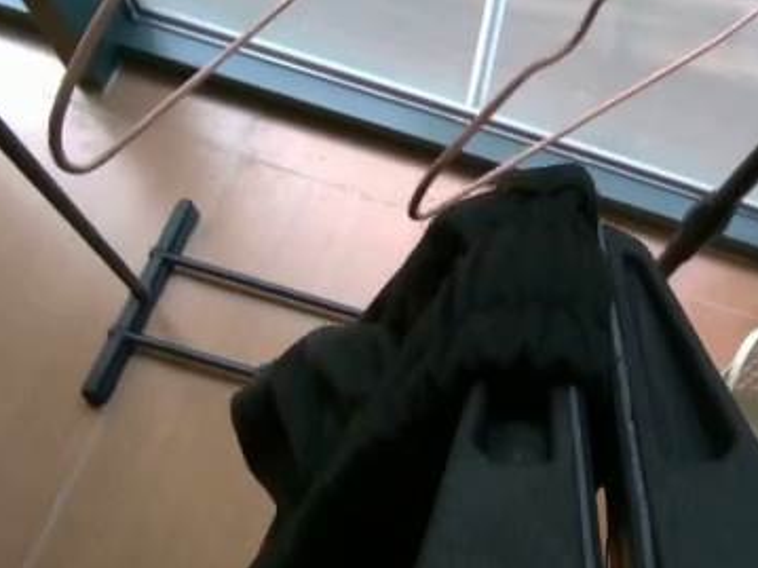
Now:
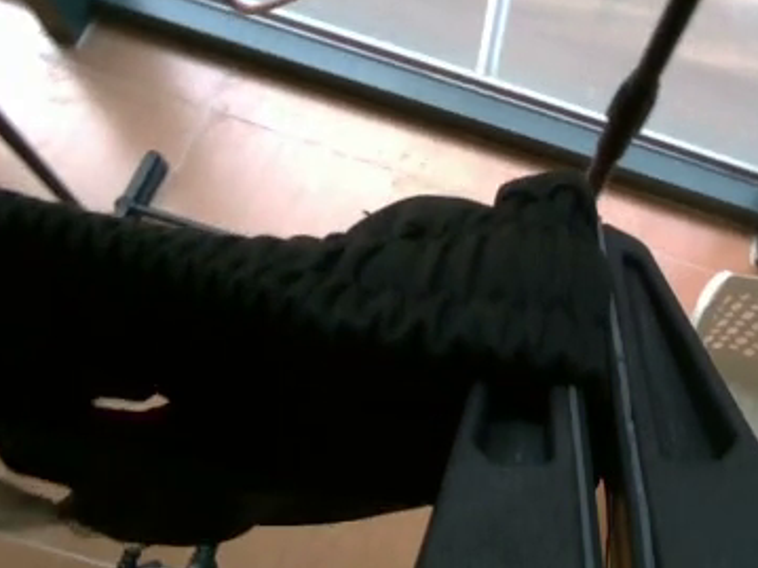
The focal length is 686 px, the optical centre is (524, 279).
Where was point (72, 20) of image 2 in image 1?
[99, 65]
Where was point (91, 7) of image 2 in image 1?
[118, 53]
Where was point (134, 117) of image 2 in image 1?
[163, 164]
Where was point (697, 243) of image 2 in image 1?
[715, 282]
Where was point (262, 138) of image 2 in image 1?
[291, 183]
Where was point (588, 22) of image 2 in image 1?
[614, 73]
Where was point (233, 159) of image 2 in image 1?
[262, 205]
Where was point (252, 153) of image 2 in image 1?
[281, 198]
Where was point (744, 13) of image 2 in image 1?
out of view
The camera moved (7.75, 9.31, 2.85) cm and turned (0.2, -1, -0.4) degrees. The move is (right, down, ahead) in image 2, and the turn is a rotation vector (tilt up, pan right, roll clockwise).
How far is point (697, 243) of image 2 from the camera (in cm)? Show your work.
In image 1: (715, 282)
Lens distortion: small
Without the rotation = (715, 282) rotated by (-0.2, 1, 0.4) degrees = (728, 286)
Parallax in y = 286 − 243 = 43 px
Pixels from centre = 286 − 279 = 7 px
Depth = (focal length × move down − pixels from centre × move ahead) / parallax = (686 × 9.31 − 7 × 2.85) / 43 = (6386.66 − 19.95) / 43 = 6366.71 / 43 = 148.1 cm
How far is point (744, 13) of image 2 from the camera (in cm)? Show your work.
In image 1: out of view, so can't triangulate
Depth by eye ≈ 115.5 cm
